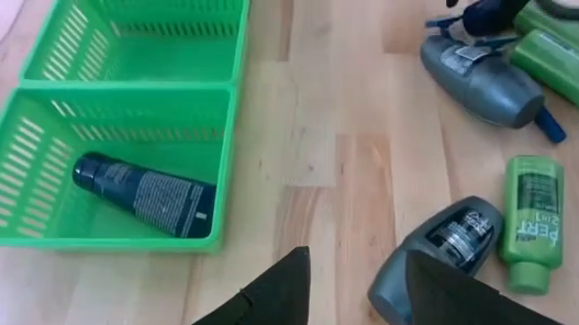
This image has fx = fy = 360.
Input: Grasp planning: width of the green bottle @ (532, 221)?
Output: 0.036 meters
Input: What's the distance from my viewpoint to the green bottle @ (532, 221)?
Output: 0.235 meters
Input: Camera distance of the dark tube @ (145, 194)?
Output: 0.234 meters
